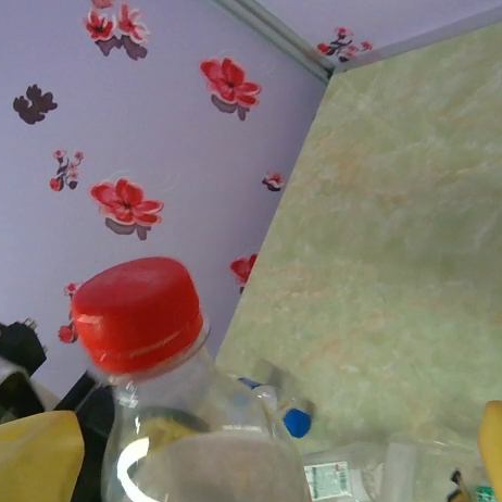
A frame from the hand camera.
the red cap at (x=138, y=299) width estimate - 2.9 cm.
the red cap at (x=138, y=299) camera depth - 9.3 cm.
